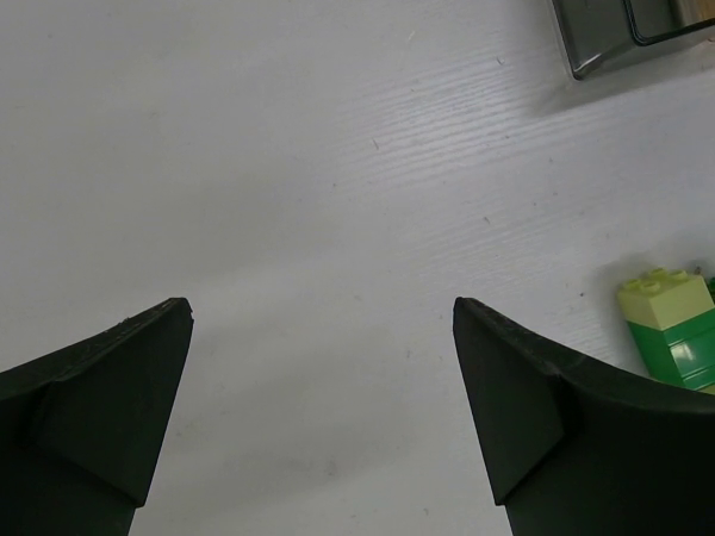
**how far is the pale yellow-green lego at (660, 300) in front of gripper along the direction its pointing
I need it in inches.**
Approximately 2.2 in.

**how far left-right is the pale yellow-green lego at (660, 300) relative to the hand
I need it in inches.**
7.1 in right.

